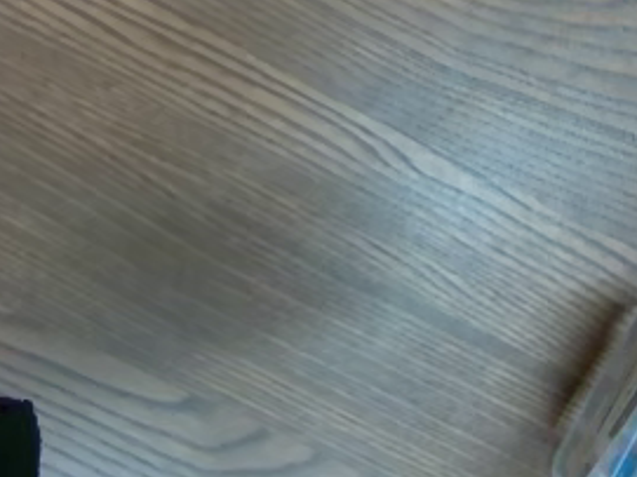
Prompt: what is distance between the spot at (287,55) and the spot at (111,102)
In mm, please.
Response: 87 mm.

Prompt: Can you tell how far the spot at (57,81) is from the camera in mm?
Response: 372 mm.

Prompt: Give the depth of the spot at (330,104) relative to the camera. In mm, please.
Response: 376 mm.

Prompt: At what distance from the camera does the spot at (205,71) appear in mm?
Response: 373 mm.

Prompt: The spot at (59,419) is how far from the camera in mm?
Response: 389 mm.

